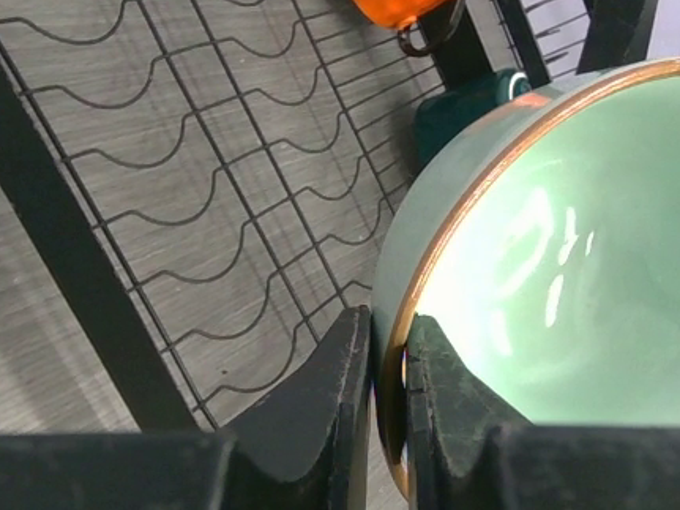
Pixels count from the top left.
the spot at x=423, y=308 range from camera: 15 cm
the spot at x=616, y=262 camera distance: 17 cm
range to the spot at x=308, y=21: 50 cm
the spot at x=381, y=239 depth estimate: 50 cm
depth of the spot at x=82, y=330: 35 cm
